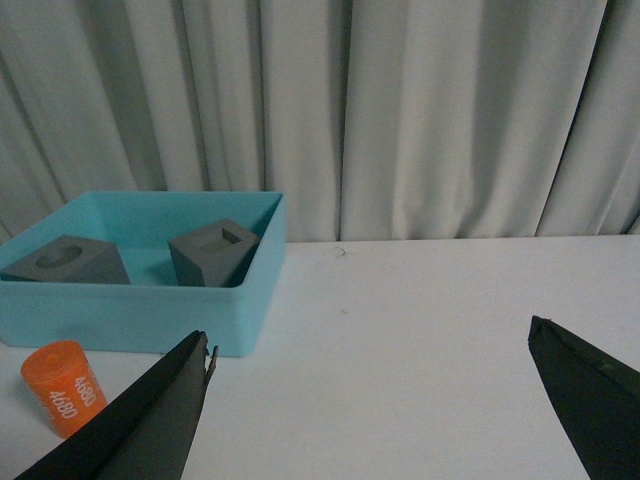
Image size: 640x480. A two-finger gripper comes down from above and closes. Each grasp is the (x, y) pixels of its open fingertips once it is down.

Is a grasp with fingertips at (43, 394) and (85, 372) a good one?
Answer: No

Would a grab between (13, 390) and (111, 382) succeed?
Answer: Yes

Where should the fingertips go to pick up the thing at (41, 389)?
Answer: [[20, 406], [103, 362]]

